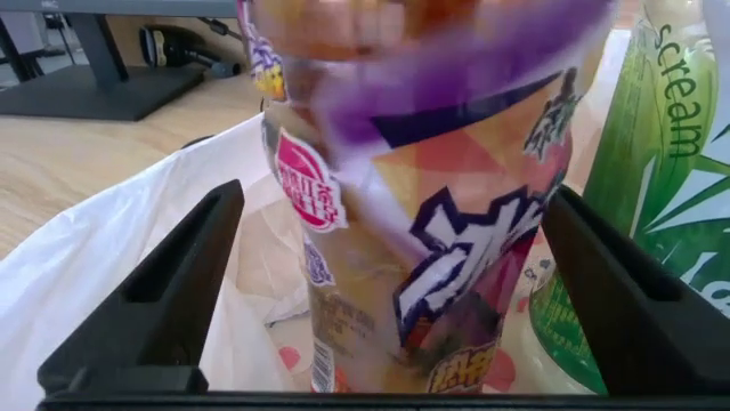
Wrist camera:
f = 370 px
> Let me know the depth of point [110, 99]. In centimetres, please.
47.4 cm
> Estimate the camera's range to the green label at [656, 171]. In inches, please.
4.2 in
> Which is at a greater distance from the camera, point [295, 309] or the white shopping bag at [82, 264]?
point [295, 309]
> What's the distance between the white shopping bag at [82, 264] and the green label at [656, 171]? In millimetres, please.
182 mm
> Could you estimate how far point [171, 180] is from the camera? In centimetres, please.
15.5 cm
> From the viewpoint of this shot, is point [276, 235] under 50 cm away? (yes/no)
yes
